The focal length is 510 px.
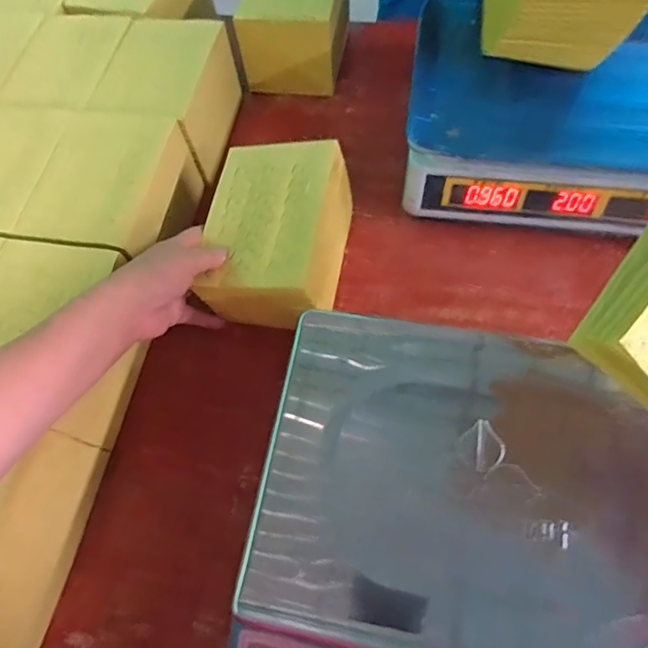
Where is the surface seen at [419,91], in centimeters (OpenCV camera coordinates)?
(9.7, -23.5, 51.5)

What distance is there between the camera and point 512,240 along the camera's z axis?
0.550 metres

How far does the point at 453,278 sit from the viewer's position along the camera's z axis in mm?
541

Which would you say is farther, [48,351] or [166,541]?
[166,541]

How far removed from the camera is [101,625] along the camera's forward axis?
1.372ft

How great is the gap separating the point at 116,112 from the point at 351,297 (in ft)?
1.031

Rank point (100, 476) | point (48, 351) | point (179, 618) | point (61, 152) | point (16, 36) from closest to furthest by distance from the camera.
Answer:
point (48, 351) → point (179, 618) → point (100, 476) → point (61, 152) → point (16, 36)

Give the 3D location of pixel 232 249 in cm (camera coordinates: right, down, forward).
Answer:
(-8.5, -7.0, 47.0)

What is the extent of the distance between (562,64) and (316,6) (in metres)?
0.291

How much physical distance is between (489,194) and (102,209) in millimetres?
383

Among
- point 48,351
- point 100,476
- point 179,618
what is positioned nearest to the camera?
point 48,351

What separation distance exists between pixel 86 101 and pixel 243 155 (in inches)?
7.52

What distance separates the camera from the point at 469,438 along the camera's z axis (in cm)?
37.1

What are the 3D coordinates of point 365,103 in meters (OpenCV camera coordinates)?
(0.055, -0.292, 0.672)

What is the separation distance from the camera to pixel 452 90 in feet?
1.731

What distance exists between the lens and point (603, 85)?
52.6cm

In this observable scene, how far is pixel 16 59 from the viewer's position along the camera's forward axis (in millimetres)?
586

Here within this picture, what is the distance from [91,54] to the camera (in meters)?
0.582

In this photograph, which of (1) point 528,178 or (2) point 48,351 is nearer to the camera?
(2) point 48,351

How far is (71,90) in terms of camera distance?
1.811ft

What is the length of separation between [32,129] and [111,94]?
9.1 cm

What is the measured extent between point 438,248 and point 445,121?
129 mm

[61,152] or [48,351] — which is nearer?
[48,351]
